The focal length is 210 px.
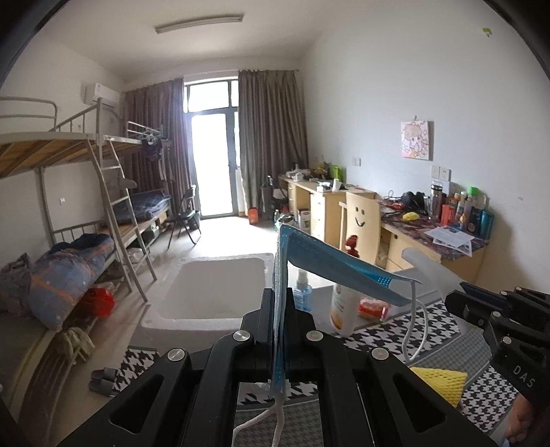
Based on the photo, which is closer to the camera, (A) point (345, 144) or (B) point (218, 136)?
(A) point (345, 144)

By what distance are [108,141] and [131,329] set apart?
1668 millimetres

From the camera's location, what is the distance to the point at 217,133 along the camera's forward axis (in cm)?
337.8

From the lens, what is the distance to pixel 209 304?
36.7 cm

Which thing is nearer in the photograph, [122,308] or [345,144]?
[122,308]

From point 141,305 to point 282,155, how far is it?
321.7 cm

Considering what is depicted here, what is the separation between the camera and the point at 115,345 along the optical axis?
1.06 metres

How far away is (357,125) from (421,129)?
0.96 m

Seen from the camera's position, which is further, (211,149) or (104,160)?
(211,149)

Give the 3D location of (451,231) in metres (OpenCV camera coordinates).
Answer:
(0.931, -0.043, 0.848)

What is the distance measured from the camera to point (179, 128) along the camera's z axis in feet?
9.89

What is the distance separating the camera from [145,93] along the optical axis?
260.2 centimetres

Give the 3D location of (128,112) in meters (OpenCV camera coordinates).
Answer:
(-2.732, -2.333, 2.653)

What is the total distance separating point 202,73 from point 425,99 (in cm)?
356.5

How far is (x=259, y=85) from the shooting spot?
3.03 m

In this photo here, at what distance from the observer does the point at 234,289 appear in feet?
1.20

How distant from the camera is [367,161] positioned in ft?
6.35

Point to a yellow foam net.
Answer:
(443, 382)

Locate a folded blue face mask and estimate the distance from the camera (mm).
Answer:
[330,261], 115 mm
